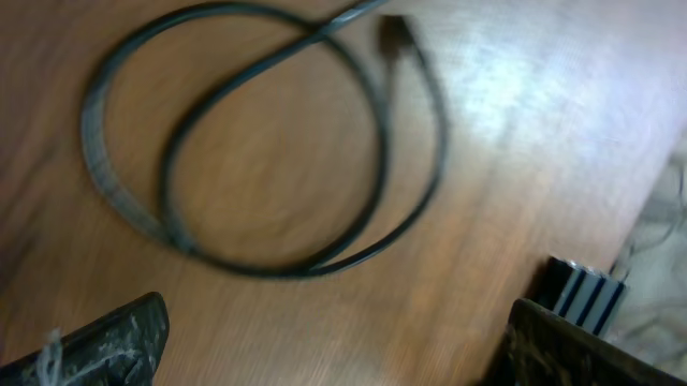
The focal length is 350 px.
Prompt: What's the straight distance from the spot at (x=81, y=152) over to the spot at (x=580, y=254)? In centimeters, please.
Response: Just about 33.2 cm.

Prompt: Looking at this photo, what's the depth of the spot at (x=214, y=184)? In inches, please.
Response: Roughly 7.5 in from the viewpoint.

